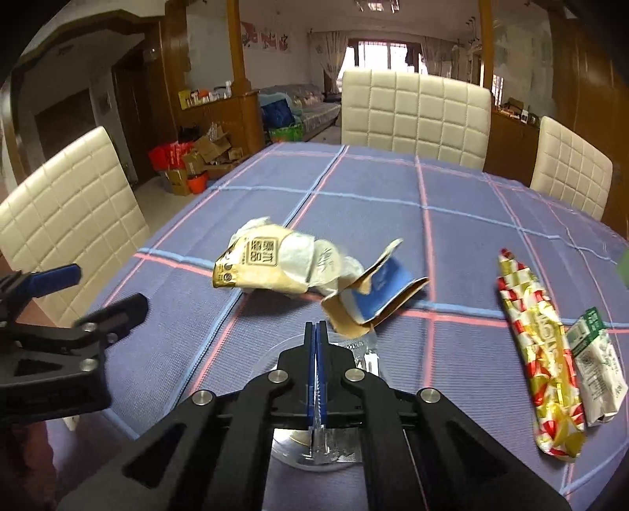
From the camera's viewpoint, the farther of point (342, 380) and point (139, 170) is point (139, 170).
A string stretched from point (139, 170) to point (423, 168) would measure 380.6 cm.
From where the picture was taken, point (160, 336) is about 16.6 cm away.
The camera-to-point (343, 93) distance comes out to 49.7 cm.
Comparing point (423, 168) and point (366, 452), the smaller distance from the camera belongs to point (366, 452).
